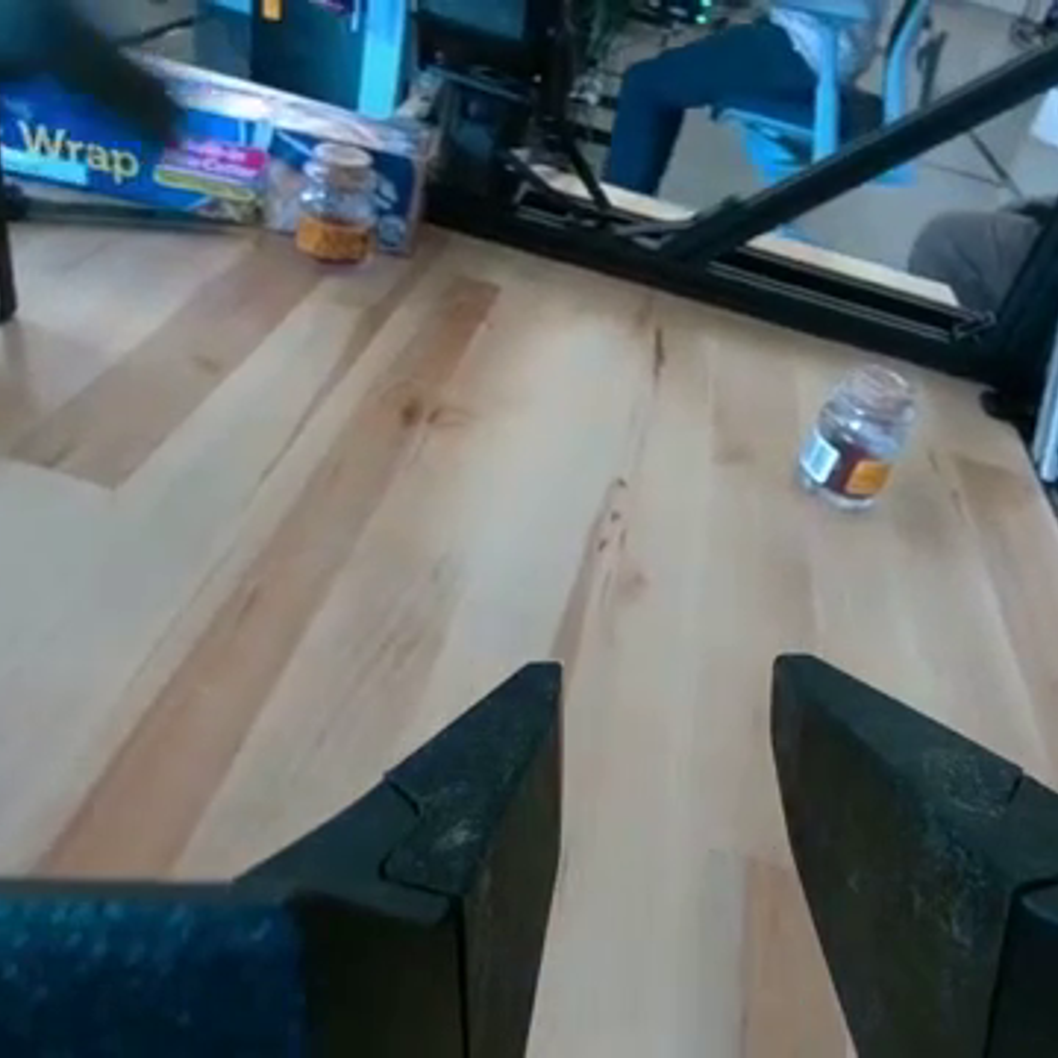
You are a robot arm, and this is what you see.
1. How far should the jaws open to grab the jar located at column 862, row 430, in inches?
Just about 1.6in.
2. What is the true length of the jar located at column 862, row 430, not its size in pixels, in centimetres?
That's around 6.6cm.
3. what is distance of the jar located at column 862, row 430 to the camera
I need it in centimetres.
43.3cm, roughly.
